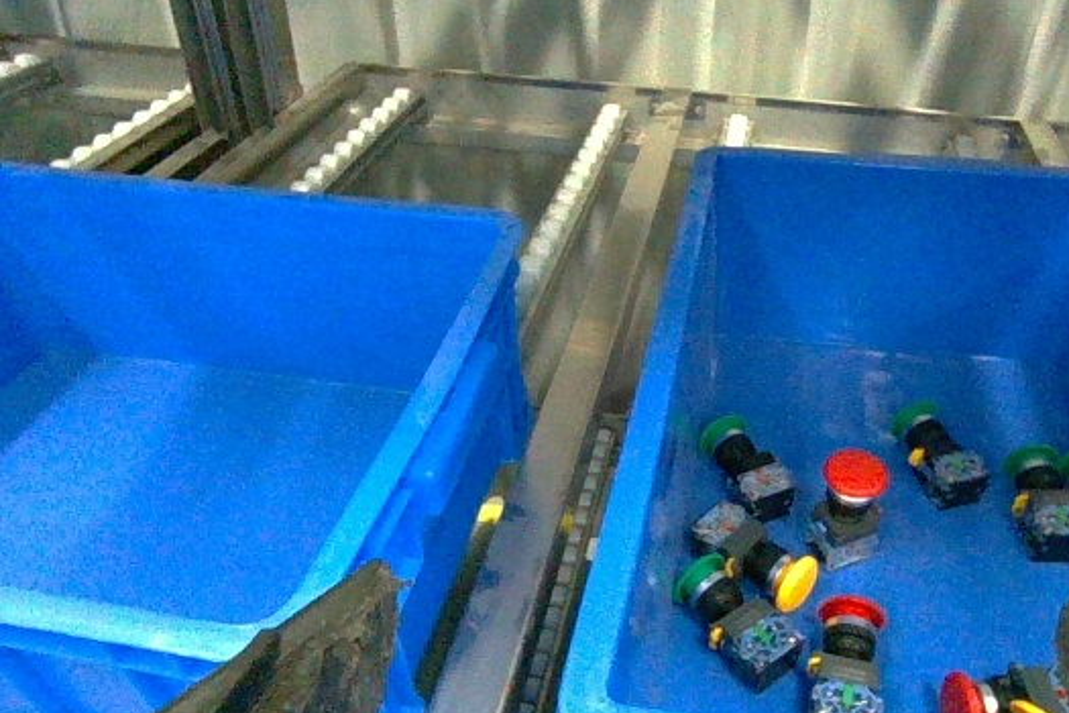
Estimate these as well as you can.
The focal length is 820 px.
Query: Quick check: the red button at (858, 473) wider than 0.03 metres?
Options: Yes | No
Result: Yes
